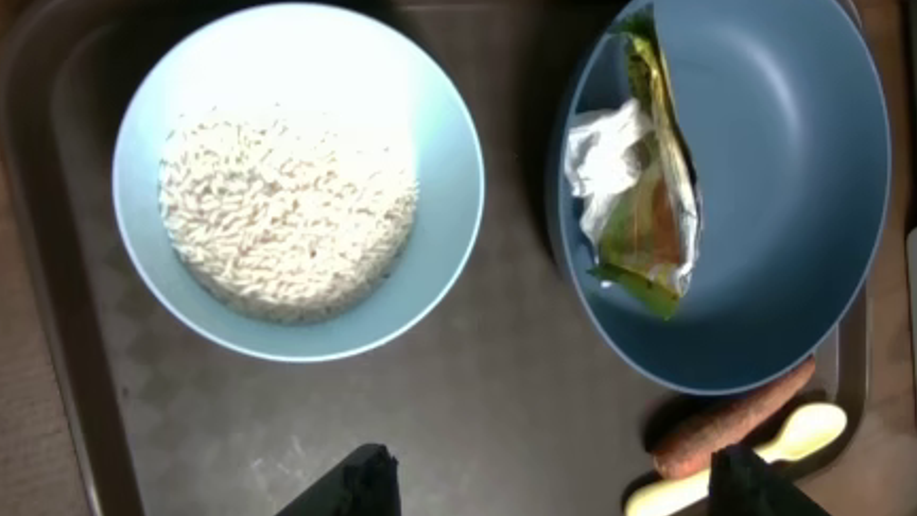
[request] Estimate the distance from the camera to the dark blue plate at x=782, y=109. Report lengths in inches. No need to be exact. Answer in a sentence.
[reply] That's 15 inches.
[request] How much reach is still needed along the approach axis to get level with the black tray at x=512, y=415? Report lengths in inches. No need to be exact. Tell me briefly.
[reply] About 7 inches, forward only.
[request] Camera view: the black tray at x=512, y=415 left or right of the gripper? Tell me briefly.
[reply] My answer: left.
[request] am i left of the dark blue plate at x=782, y=109
True or false?
[reply] True.
